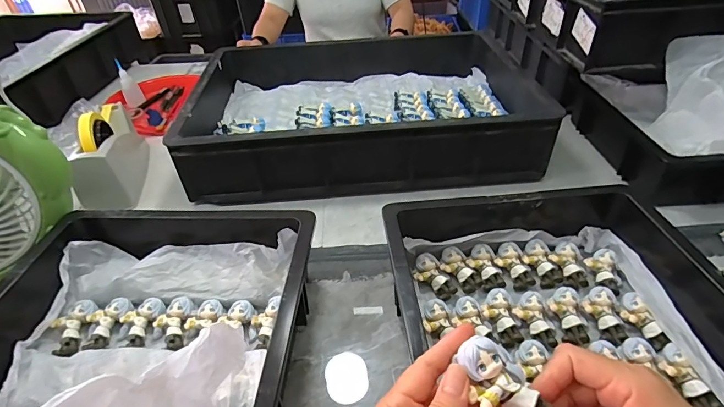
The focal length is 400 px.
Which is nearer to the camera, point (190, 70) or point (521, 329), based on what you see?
point (521, 329)

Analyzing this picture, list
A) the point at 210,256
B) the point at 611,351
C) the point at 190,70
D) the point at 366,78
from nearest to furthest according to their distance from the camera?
the point at 611,351 < the point at 210,256 < the point at 366,78 < the point at 190,70

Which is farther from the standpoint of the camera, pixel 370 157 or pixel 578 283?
pixel 370 157

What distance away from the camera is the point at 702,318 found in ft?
1.341

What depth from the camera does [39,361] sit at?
40.6cm

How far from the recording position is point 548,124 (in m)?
0.591

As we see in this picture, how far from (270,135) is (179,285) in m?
0.234

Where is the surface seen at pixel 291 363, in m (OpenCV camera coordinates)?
(-0.074, 0.170, 0.424)

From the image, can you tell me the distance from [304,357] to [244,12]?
220.1 centimetres

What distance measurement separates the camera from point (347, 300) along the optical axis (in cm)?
48.8

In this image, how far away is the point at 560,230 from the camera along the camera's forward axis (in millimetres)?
531

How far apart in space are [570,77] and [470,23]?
1.554 meters

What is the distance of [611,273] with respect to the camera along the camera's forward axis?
46.8 centimetres

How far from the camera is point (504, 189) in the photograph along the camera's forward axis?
664mm

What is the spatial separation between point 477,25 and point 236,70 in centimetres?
159.3

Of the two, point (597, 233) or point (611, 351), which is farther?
point (597, 233)

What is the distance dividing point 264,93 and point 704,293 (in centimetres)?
78.8

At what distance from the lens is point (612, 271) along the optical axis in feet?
1.588

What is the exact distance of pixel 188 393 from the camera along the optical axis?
0.279 m

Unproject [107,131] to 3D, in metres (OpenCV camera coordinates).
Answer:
(-0.416, -0.118, 0.653)

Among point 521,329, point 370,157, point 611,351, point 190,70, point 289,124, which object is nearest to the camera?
point 611,351

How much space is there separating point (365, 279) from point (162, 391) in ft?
0.955

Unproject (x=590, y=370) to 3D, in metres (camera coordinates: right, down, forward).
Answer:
(0.135, 0.099, 0.237)
